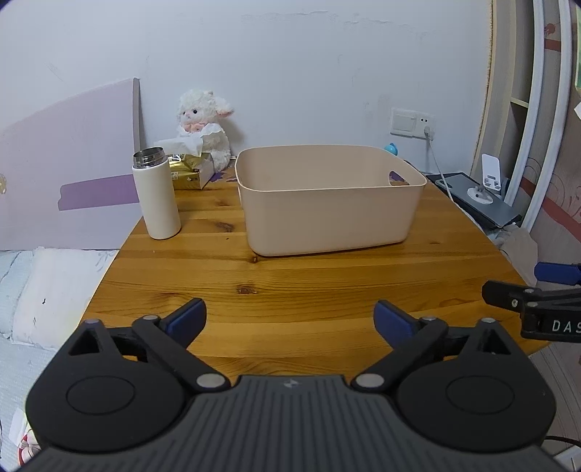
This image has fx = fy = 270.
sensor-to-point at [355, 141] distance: 80.4 centimeters
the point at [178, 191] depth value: 60.3 centimeters
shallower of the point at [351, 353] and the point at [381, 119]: the point at [351, 353]
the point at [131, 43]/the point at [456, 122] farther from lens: the point at [456, 122]
